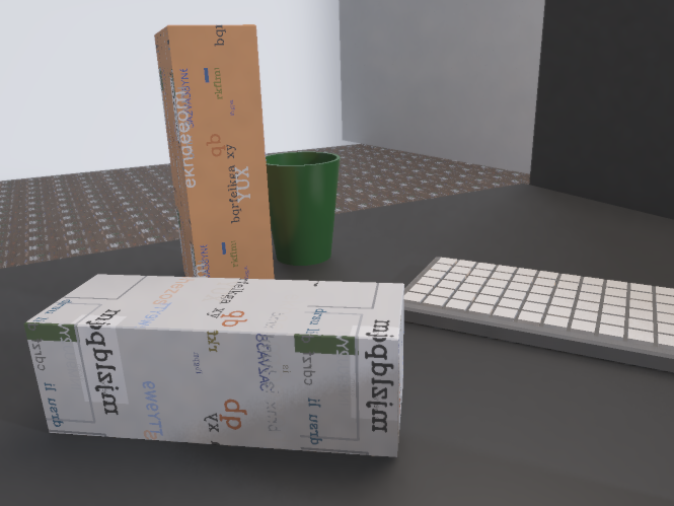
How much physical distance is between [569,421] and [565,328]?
0.10m

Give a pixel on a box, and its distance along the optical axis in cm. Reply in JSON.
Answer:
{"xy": [225, 362], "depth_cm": 30.4}

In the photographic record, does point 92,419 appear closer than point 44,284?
Yes

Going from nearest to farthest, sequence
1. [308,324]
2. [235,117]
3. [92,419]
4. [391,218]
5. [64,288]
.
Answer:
[308,324] → [92,419] → [235,117] → [64,288] → [391,218]

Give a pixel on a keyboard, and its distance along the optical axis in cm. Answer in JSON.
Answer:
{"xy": [613, 321], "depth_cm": 41.7}

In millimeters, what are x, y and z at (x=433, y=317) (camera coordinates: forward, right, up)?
(449, 77, -52)

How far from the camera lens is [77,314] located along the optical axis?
32.3cm

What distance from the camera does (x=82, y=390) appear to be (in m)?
0.33

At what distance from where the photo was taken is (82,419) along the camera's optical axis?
33.2cm

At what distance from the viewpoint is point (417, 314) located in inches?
17.93

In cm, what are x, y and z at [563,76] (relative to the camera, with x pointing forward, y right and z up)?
(86.5, 35.1, 27.3)

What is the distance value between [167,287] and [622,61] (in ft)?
2.34

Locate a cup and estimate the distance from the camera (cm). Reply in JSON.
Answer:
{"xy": [302, 205], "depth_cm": 56.9}

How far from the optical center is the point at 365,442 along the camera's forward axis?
30.8 centimetres

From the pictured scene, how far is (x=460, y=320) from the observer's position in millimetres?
439

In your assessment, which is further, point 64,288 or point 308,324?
point 64,288

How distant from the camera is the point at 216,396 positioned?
31.3 cm

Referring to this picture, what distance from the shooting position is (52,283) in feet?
1.88

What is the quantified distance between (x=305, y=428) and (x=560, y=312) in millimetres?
233

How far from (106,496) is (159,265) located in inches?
13.78
